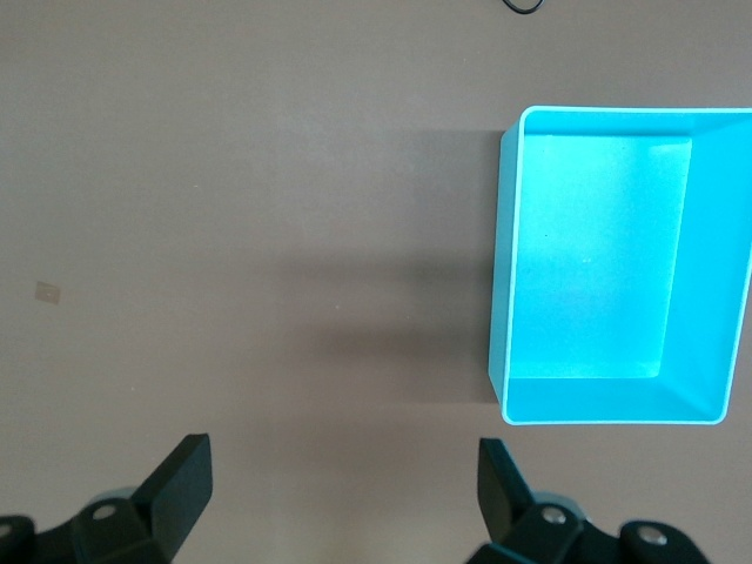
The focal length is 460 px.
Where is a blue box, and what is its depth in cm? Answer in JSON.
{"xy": [623, 263], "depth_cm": 54.7}
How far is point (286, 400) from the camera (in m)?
0.577
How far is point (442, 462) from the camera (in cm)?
59.4
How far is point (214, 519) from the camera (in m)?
0.608
